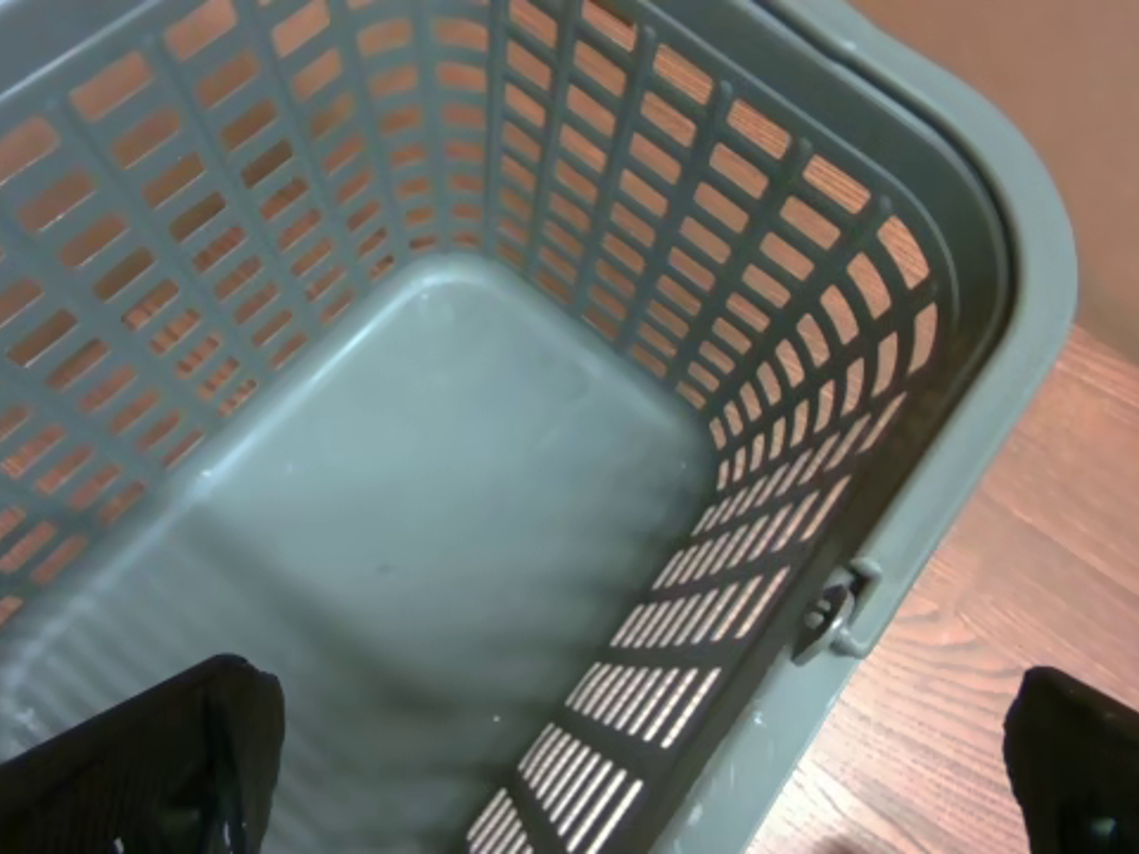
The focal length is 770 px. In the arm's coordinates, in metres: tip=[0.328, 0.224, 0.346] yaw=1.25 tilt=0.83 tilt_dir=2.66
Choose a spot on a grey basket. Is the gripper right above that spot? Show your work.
Grey basket: at (468, 333)
Going straight down, the gripper lands at: (520, 714)
Gap right in the image ≈ -0.045 m
Gap up in the image ≈ 0.217 m
Image right, in the arm's axes = (cos(yaw), sin(yaw)) = (cos(1.25), sin(1.25)) = (0.315, 0.949)
Image up, in the arm's axes = (-sin(yaw), cos(yaw)) = (-0.949, 0.315)
Move = gap right * image right + gap up * image up = -0.045 * (0.315, 0.949) + 0.217 * (-0.949, 0.315) = (-0.220, 0.026) m
New position = tip + move = (0.328, 0.224) + (-0.220, 0.026) = (0.108, 0.250) m
Distance to move = sqrt((-0.220)^2 + 0.026^2) = 0.222 m
Lined up (within 0.02 m)? 0.222 >= 0.02, so no
